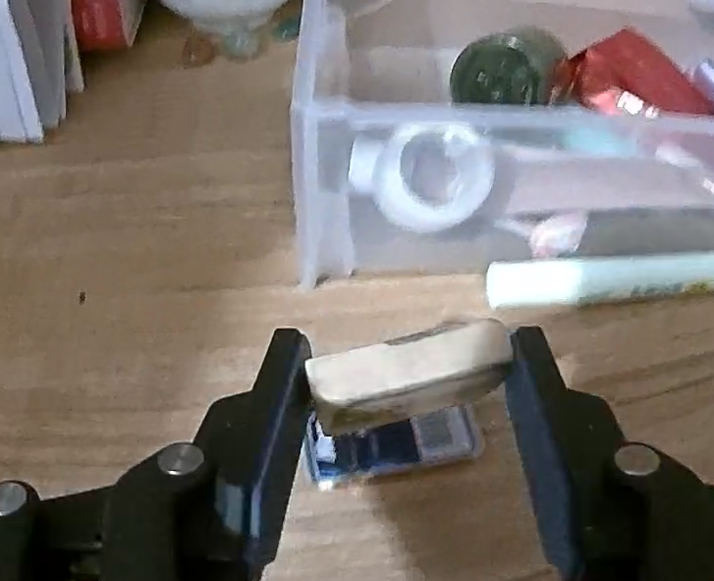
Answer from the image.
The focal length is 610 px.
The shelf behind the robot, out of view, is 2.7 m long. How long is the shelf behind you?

The shelf behind me is 2.7 m long.

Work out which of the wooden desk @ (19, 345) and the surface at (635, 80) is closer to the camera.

The wooden desk @ (19, 345) is nearer the lens.

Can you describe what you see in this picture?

My black gripper has a beige block between its jaws above a wooden surface, with a small dark blue item beneath it, a pale green tube nearby and a clear plastic bin of assorted items behind.

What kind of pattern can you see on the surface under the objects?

The surface has a brown wood-grain pattern.

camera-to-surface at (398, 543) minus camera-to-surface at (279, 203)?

Roughly -2.9 inches.

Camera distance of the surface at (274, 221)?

Somewhere near 9.0 inches.

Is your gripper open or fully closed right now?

My gripper is partly open, with its jaws apart on either side of a beige block.

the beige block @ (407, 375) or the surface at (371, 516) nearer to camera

The beige block @ (407, 375), I think.

